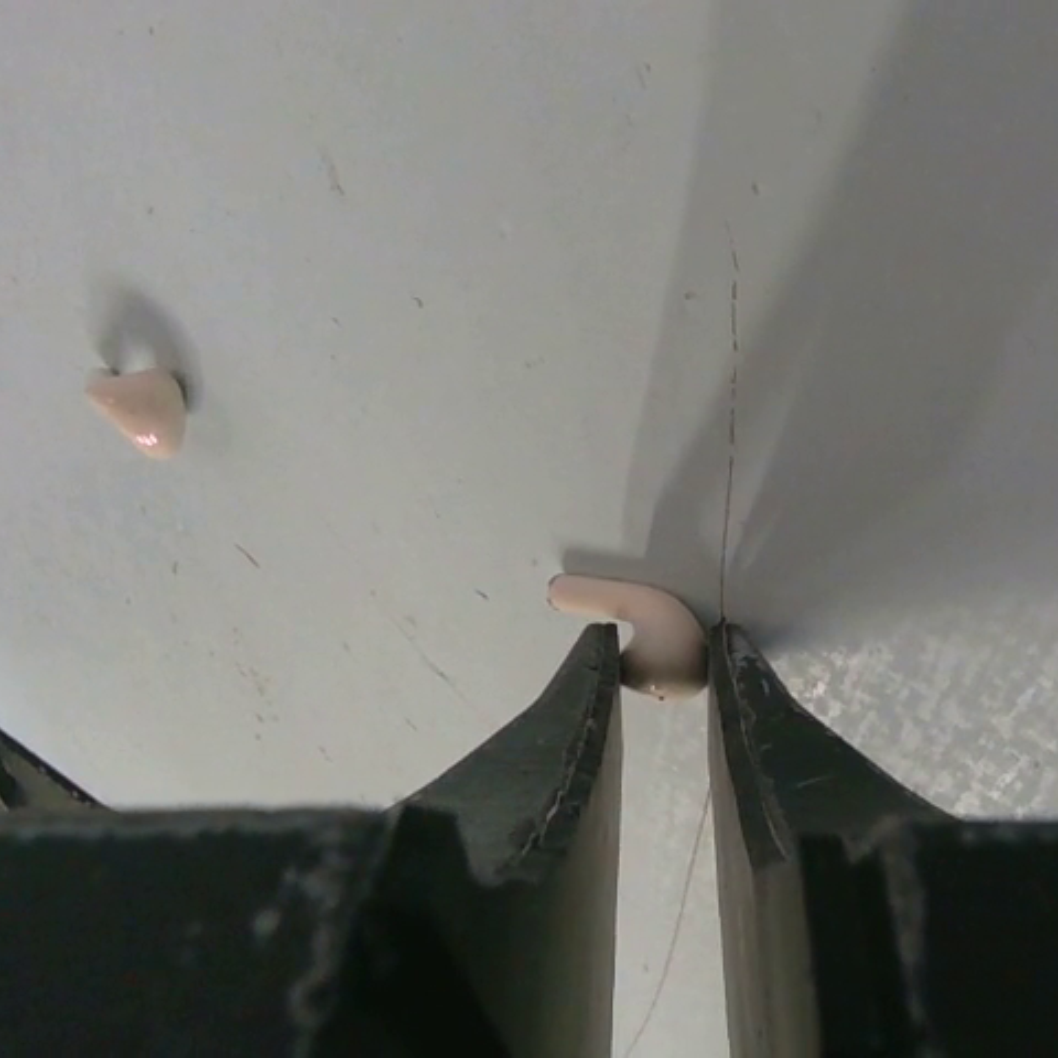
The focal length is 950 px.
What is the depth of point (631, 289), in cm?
12.3
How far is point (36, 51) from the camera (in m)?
0.155
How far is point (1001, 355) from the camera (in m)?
0.104
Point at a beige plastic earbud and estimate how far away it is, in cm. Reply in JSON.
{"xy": [137, 397], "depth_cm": 18.4}
